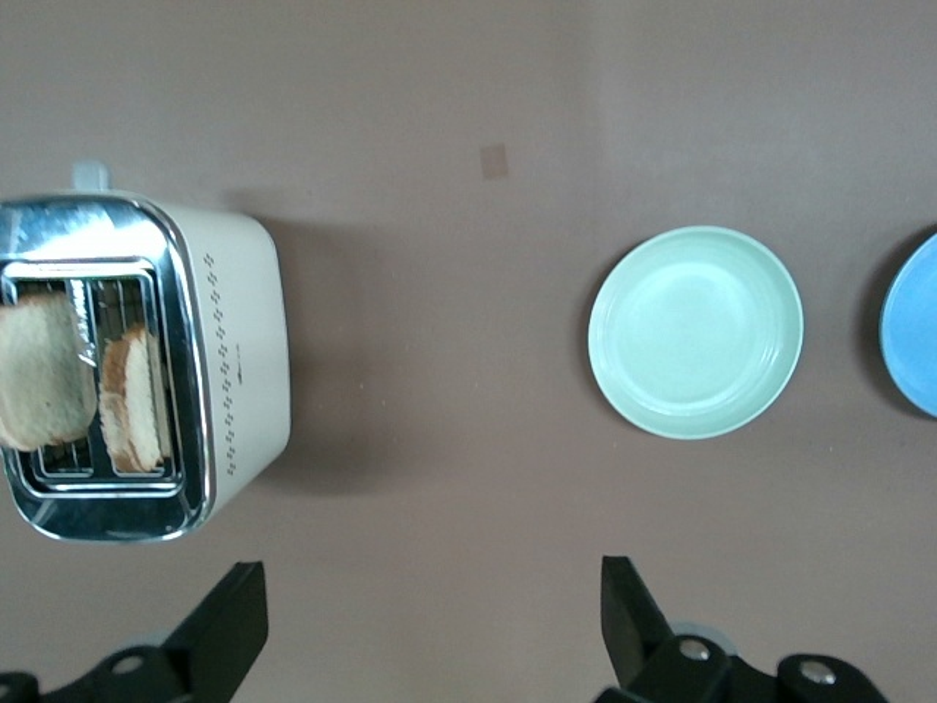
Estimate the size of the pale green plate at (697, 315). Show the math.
Physical size: about 20.1 cm
Opposite edges: (618, 410), (773, 255)
Size in the image = sqrt((773 - 618)^2 + (410 - 255)^2) = 219 px
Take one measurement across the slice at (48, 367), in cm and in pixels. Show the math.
Physical size: about 10.1 cm
Opposite edges: (48, 295), (48, 444)
Size in the image = 444 - 295 = 149 px
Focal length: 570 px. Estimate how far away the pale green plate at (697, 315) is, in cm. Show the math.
Depth = focal length * physical size / size in the image = 570 * 20.1 / 219 = 52.3 cm
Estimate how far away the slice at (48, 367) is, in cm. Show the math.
Depth = focal length * physical size / size in the image = 570 * 10.1 / 149 = 38.6 cm
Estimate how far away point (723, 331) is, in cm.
54.0
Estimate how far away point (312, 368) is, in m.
0.57
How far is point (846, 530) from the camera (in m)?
0.57
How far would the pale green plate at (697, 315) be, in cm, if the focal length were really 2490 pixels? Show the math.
Depth = focal length * physical size / size in the image = 2490 * 20.1 / 219 = 228.5 cm
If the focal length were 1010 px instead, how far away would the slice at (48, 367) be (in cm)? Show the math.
Depth = focal length * physical size / size in the image = 1010 * 10.1 / 149 = 68.5 cm
